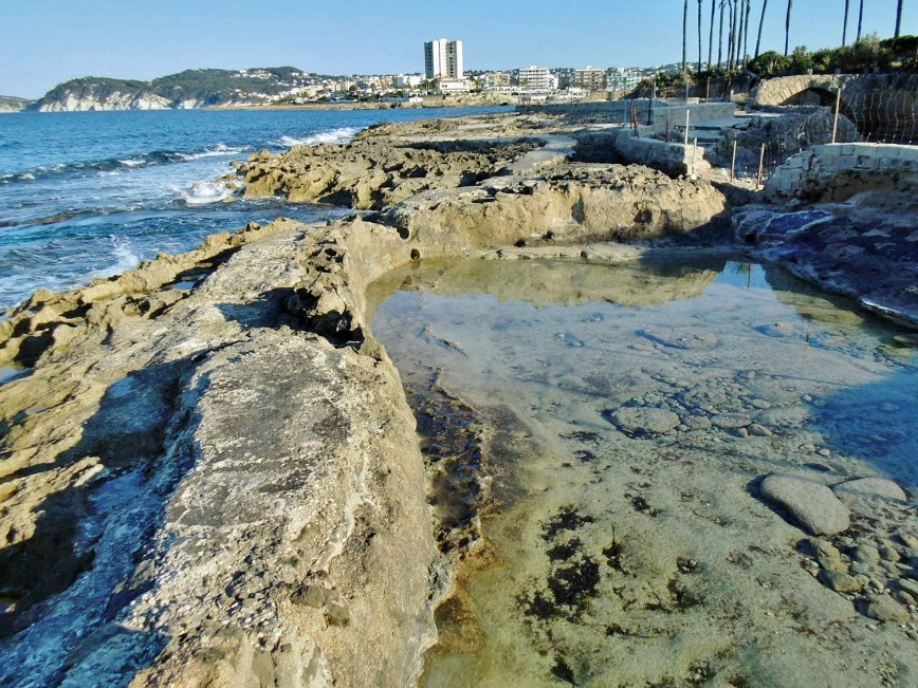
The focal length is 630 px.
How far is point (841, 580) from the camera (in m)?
3.89
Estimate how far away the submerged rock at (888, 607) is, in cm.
366.2
